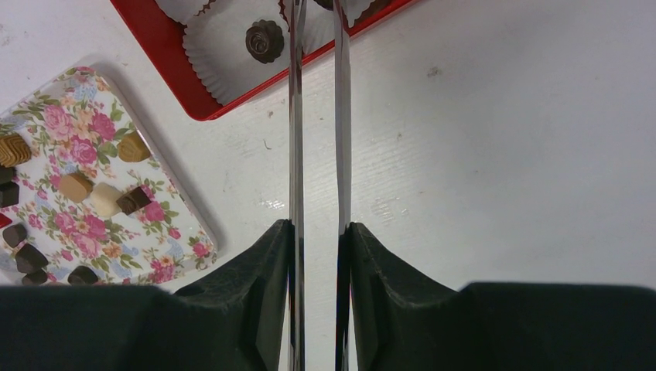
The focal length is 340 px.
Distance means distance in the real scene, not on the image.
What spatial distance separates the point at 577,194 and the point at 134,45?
37.7 cm

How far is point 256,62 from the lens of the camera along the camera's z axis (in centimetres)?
25.7

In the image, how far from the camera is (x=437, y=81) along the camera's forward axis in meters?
0.246

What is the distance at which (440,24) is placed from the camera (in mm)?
230

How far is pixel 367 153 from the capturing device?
10.94 inches

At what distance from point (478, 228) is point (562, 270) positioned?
0.277 ft

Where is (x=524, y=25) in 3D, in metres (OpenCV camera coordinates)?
(0.133, -0.107, 0.222)

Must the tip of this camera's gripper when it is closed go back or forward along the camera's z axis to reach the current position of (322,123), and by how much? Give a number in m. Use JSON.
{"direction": "forward", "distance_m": 0.125}

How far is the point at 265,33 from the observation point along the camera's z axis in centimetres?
23.6

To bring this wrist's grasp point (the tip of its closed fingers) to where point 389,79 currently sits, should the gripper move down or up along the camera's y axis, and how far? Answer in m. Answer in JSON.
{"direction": "up", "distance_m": 0.097}

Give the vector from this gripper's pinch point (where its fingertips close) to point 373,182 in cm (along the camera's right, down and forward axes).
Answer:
(4.4, -2.1, 13.9)

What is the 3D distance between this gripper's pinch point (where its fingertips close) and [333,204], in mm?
154

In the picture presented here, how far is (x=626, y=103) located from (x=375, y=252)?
0.804ft

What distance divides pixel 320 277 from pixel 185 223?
147mm

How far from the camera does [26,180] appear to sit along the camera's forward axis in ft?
1.150

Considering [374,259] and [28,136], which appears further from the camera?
[28,136]

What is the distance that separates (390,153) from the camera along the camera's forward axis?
0.901ft

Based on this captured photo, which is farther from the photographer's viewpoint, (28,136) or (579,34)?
(28,136)

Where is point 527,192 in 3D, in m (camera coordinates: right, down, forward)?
(0.163, 0.006, 0.268)

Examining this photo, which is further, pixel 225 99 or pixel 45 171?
pixel 45 171

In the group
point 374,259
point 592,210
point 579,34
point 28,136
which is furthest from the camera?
point 28,136

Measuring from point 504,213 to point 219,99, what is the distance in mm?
251

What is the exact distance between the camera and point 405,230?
0.991 feet

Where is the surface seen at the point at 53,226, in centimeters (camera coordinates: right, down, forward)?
(-30.4, 4.7, 37.2)

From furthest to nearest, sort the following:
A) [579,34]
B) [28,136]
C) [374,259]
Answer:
[28,136] > [579,34] > [374,259]

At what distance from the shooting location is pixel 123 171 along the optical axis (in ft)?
1.066

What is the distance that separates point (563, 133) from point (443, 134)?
8.5cm
